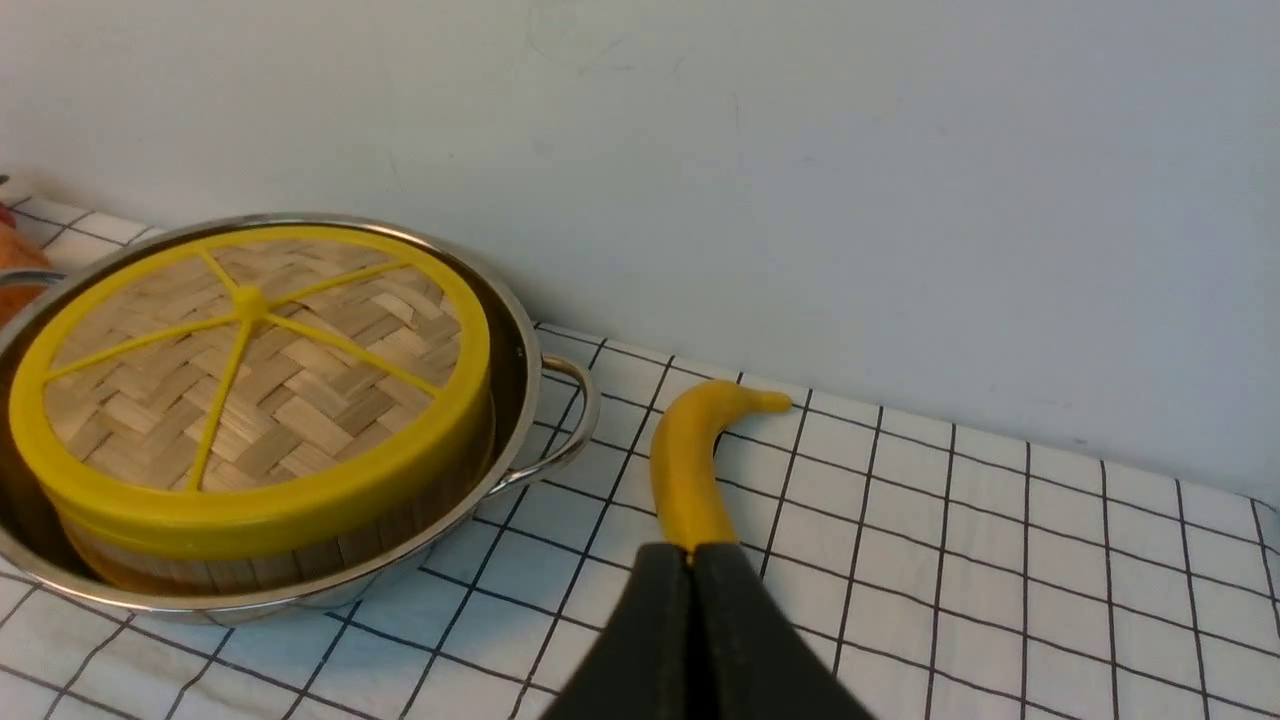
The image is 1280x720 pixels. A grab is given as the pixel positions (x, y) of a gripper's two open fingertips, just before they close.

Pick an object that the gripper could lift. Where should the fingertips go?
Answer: [[640, 433], [728, 466]]

